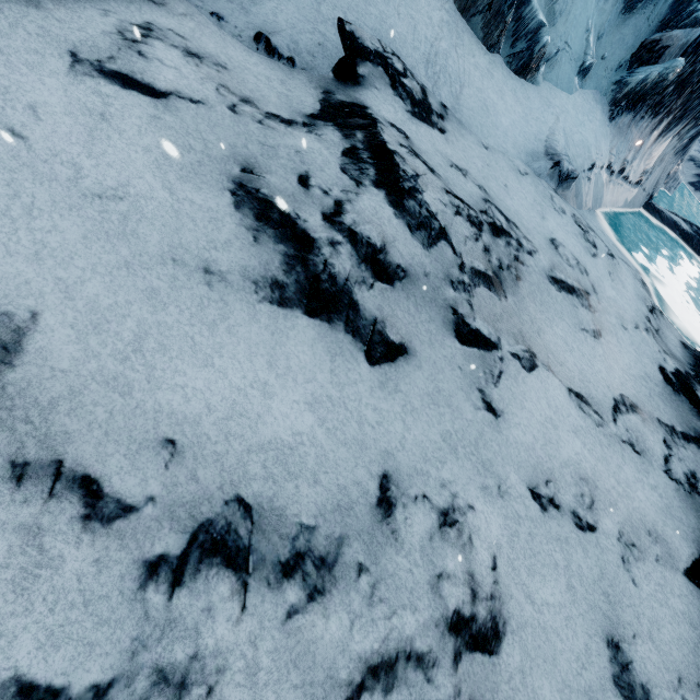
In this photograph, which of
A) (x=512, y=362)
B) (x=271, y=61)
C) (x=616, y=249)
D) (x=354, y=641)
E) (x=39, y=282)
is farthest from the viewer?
(x=616, y=249)

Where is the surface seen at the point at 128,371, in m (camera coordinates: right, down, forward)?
(-1.71, 0.16, 2.71)

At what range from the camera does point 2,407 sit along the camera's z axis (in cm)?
220

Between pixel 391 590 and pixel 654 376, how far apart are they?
24.4 ft

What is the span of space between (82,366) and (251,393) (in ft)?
4.06

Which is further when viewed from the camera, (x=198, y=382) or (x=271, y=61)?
(x=271, y=61)

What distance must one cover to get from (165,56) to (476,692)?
291 inches

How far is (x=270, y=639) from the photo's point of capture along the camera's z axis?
221 cm

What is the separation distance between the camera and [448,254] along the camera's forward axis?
498 centimetres

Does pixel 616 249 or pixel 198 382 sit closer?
pixel 198 382

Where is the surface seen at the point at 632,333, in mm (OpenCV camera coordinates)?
(6201, -372, 7676)

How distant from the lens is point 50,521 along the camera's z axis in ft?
6.67

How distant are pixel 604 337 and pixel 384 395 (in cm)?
567

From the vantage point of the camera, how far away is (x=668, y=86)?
12.1 metres

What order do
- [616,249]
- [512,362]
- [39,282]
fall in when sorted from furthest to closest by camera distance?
[616,249], [512,362], [39,282]

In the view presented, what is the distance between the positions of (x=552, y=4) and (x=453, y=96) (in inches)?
208

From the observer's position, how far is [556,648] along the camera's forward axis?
10.9 feet

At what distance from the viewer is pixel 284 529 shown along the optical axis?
2.63 m

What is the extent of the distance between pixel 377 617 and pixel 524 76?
1285 cm

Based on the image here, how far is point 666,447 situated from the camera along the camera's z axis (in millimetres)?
5699

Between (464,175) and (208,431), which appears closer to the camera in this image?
(208,431)

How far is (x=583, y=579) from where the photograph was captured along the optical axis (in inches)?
149

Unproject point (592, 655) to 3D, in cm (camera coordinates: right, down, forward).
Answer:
(238, 300, 344)
